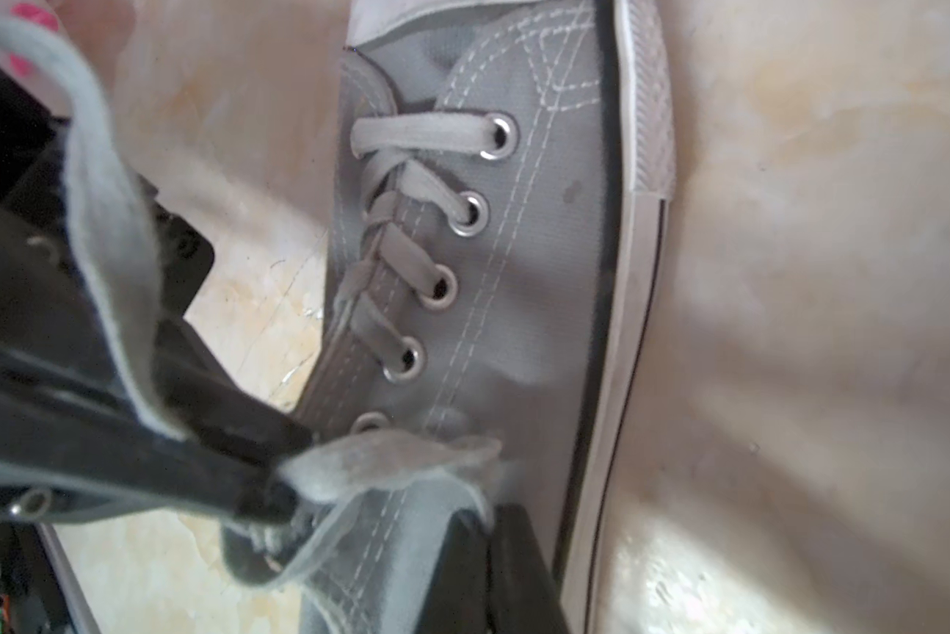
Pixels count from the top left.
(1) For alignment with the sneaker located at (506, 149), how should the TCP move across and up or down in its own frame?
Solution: right by 0.4 cm, up by 6.2 cm
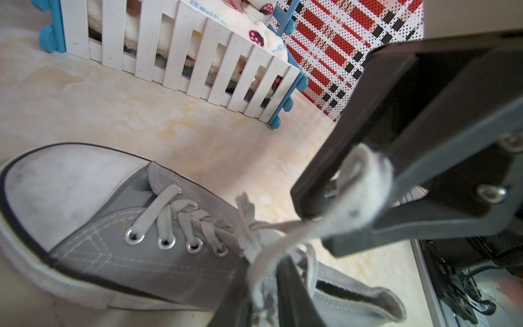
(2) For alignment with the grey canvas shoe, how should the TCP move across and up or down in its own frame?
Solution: left by 7.8 cm, up by 1.1 cm
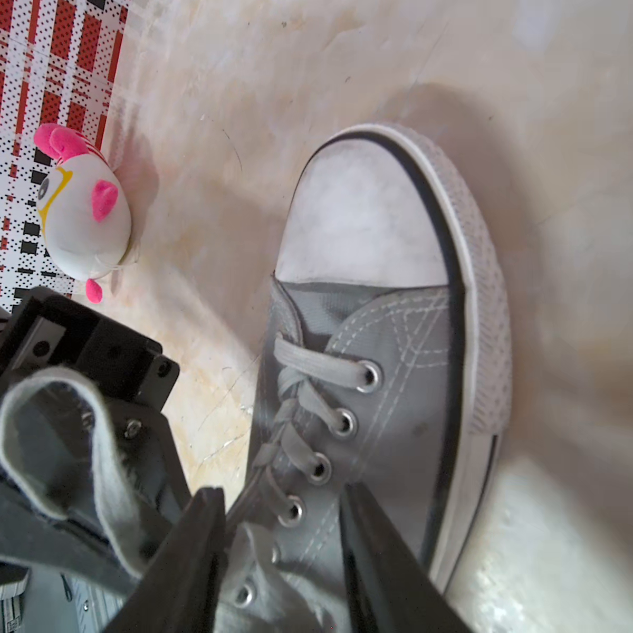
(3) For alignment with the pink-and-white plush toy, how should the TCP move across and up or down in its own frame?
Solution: left by 19.1 cm, up by 2.4 cm
